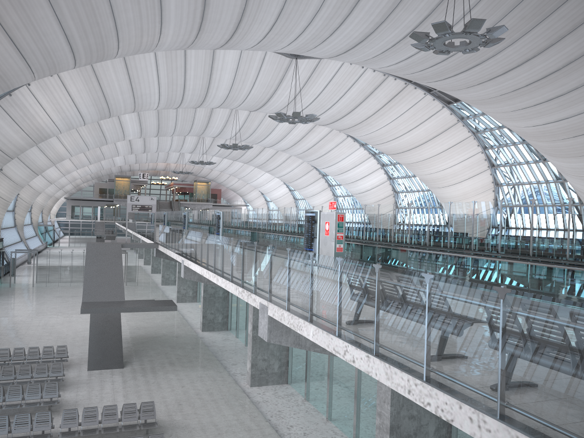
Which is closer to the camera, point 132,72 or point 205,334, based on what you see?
point 205,334

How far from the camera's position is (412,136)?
49.1 meters

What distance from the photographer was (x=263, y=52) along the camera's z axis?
38895 millimetres

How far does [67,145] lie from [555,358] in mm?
58727

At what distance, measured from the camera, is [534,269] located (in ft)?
31.4

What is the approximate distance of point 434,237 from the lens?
14.9 meters

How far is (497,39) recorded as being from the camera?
69.6ft

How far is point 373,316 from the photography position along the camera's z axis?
5.87m

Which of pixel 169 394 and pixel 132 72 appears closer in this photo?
pixel 169 394

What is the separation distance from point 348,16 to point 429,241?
52.7 ft

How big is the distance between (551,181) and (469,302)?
46.2m

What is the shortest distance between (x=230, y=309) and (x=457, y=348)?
25968 mm

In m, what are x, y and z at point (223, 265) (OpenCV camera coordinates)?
(-1.76, 1.19, 12.94)

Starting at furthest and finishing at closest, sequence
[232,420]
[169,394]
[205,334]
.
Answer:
[205,334]
[169,394]
[232,420]

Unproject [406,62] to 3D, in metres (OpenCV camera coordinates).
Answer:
(7.27, -9.91, 32.00)

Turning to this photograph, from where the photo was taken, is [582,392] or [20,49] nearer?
[582,392]

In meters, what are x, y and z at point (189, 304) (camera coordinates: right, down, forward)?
(-7.68, 6.44, 37.92)

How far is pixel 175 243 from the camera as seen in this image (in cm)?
2086

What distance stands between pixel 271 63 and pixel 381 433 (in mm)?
33983

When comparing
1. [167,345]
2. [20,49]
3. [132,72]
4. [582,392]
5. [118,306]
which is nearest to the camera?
[582,392]

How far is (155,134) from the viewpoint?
61.2 meters

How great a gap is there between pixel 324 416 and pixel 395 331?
12.9 metres

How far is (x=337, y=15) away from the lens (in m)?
26.3
